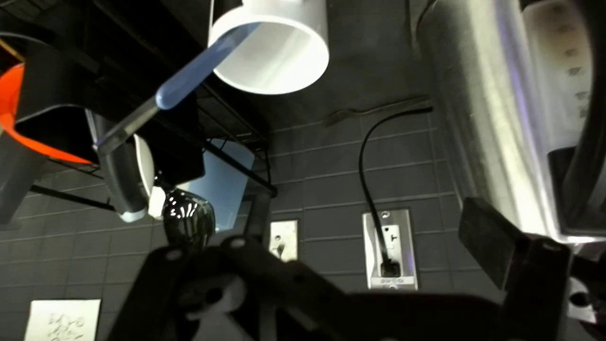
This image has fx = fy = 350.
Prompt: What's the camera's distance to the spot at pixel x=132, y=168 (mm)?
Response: 260 millimeters

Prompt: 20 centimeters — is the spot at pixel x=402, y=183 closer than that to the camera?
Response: no

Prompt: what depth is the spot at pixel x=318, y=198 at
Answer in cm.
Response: 53 centimeters

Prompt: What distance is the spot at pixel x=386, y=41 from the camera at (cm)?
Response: 39 centimeters

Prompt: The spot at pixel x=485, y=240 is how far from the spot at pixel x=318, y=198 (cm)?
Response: 40 centimeters

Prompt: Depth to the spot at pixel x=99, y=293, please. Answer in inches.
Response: 25 inches

